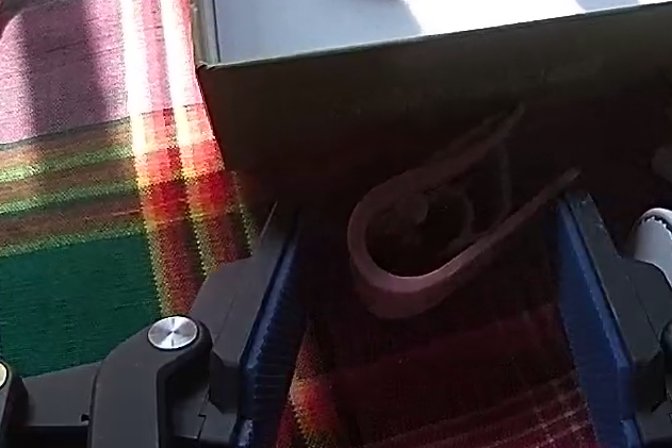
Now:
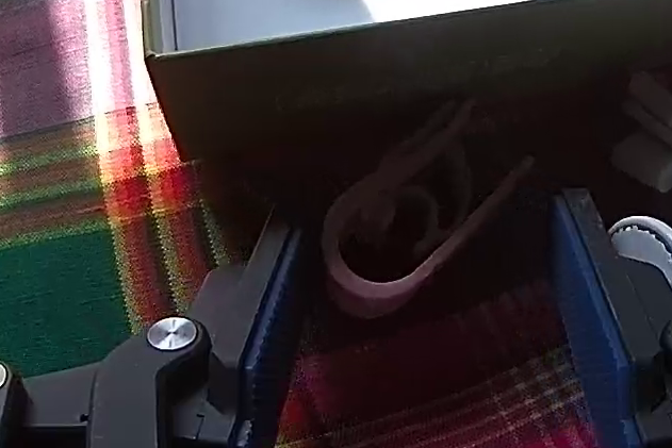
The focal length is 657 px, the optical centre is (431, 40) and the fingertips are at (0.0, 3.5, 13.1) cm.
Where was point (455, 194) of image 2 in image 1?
[495, 199]
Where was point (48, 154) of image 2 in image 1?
[82, 155]
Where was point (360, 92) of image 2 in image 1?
[412, 101]
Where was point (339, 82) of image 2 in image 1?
[390, 92]
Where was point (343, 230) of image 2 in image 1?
[370, 230]
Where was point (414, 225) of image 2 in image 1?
[448, 227]
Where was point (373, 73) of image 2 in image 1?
[424, 84]
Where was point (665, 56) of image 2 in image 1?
out of view
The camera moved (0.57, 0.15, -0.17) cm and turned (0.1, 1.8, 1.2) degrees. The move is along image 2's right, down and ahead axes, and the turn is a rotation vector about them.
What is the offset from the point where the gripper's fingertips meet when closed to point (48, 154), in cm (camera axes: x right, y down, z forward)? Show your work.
In image 1: (82, 155)
Lens distortion: too large to triangulate
Depth by eye ~ 12.7 cm
Right of the camera ~ -8.5 cm
Down from the camera ~ 2.6 cm
Offset = (right, down, depth) - fingertips = (-8.5, 2.6, 12.7) - (0.0, 3.5, 13.1) = (-8.5, -0.9, -0.4) cm
Would closing now pinch that exact spot? no
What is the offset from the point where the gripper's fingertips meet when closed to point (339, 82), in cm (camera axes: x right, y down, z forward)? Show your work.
In image 1: (390, 92)
Lens distortion: small
With the camera's turn undone = (390, 92) rotated by (-0.1, -1.8, -1.2) degrees = (370, 94)
Parallax in x = 370 - 339 = 31 px
Pixels from centre = 370 - 431 = -61 px
Depth = (focal length * move right - pixels from centre * move ahead) / parallax = (657 * 0.57 - (-61) * (-0.17)) / 31 = (374.49 - 10.37) / 31 = 364.12 / 31 = 11.7 cm
Right of the camera = (x - centre x) * depth / focal length = (339 - 431) * 11.7 / 657 = -1.6 cm
Down from the camera = (y - centre y) * depth / focal length = (82 - 40) * 11.7 / 657 = 0.7 cm
Offset = (right, down, depth) - fingertips = (-1.6, 0.7, 11.7) - (0.0, 3.5, 13.1) = (-1.6, -2.8, -1.4) cm
Would closing now pinch that exact spot? no
